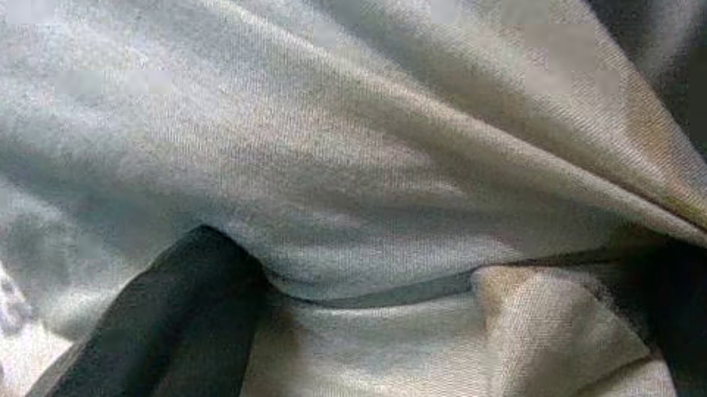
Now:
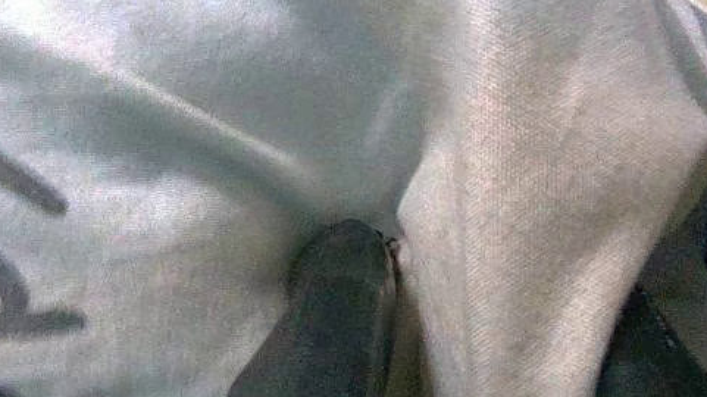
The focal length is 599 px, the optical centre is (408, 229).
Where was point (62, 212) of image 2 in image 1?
out of view
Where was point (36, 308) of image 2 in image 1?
out of view
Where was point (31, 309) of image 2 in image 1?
out of view
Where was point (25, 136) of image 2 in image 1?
out of view
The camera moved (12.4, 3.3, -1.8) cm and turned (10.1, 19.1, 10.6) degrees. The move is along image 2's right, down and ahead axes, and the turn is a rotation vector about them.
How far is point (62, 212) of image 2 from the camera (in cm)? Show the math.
In image 1: out of view, so can't triangulate
Depth ≈ 7.5 cm
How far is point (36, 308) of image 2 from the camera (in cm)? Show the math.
In image 1: out of view, so can't triangulate
Depth ≈ 7.3 cm
